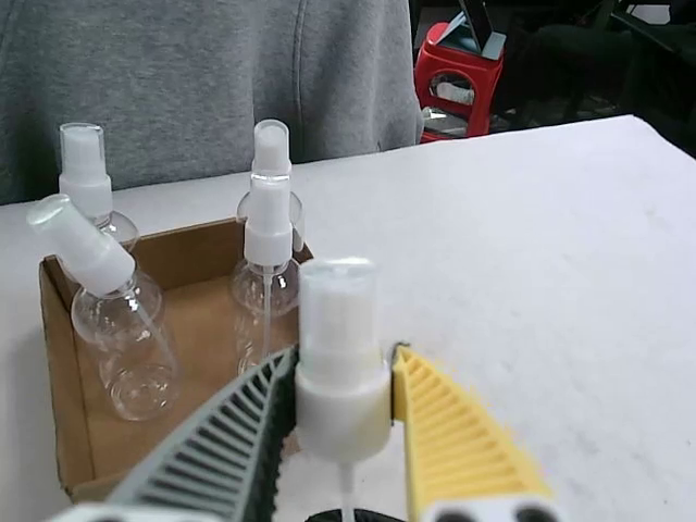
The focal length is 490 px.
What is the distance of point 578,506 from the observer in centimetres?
27.3

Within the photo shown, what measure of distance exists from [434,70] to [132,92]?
1.215 meters

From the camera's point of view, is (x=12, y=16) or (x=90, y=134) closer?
(x=90, y=134)

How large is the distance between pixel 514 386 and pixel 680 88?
111.8cm

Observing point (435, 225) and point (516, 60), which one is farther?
point (516, 60)

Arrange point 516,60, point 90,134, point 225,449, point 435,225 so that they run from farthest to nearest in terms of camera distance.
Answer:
point 516,60 → point 435,225 → point 90,134 → point 225,449

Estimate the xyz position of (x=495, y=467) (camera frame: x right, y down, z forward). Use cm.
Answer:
(2.4, 3.4, 8.3)

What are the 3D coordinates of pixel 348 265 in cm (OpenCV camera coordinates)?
(0.0, 0.1, 11.0)

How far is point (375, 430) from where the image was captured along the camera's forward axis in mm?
115

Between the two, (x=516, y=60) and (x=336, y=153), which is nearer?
(x=336, y=153)

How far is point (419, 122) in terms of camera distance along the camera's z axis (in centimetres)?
55.2

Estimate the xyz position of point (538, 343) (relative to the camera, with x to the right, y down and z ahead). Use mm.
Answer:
(133, 57, 348)

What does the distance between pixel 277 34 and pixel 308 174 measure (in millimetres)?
121

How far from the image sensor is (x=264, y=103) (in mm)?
463

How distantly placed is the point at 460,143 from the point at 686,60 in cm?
89.1

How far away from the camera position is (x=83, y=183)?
0.237 m

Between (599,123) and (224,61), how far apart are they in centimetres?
42.0

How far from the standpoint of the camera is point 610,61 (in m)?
1.275

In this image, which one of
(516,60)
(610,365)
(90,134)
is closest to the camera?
(90,134)

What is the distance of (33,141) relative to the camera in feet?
1.360

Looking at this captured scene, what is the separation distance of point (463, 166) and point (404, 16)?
0.159 metres

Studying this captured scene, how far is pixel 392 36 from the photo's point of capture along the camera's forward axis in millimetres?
486

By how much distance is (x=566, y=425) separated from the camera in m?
0.306
